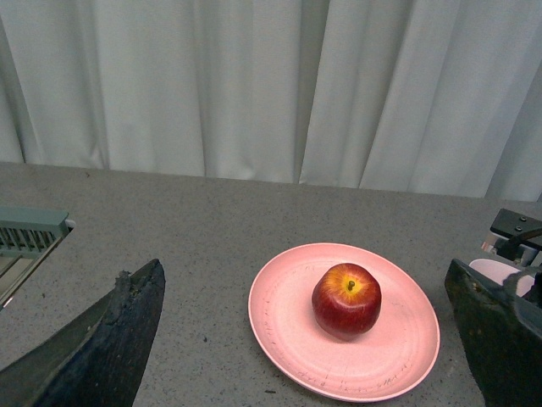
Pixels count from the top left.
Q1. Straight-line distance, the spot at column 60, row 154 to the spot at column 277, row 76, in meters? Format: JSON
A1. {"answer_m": 0.505}

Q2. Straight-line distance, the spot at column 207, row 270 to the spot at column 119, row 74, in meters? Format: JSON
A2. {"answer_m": 0.411}

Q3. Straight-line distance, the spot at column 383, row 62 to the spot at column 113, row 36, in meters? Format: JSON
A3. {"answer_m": 0.476}

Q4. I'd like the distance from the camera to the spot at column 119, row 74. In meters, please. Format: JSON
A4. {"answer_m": 0.626}

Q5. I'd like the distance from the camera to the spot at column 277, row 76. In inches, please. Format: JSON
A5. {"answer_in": 23.9}

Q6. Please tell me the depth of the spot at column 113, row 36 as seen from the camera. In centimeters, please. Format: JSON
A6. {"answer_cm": 58.8}

